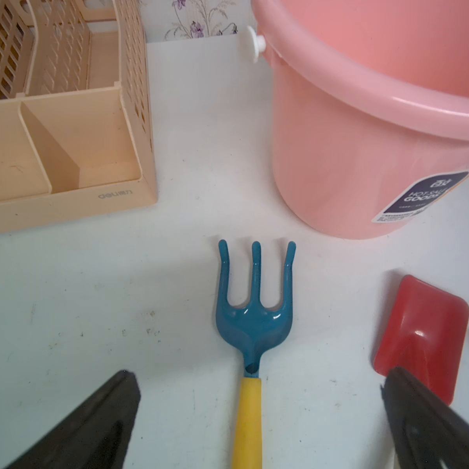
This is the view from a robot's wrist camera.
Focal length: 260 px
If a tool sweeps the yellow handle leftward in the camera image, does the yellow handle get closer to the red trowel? no
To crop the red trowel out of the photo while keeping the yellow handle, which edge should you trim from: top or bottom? top
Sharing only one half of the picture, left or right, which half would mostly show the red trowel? right
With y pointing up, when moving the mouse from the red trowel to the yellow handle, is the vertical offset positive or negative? negative
